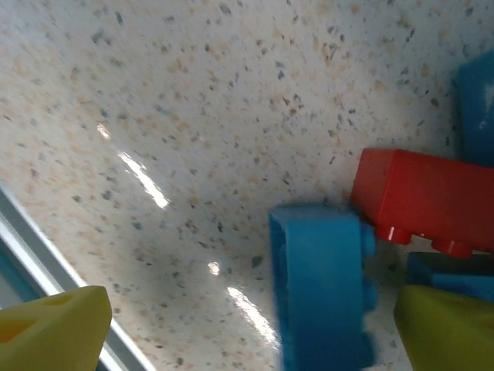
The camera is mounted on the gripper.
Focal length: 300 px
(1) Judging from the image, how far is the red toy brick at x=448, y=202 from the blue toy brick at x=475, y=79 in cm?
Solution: ~3.9 centimetres.
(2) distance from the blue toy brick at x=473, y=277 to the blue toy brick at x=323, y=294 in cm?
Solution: ~4.7 centimetres.
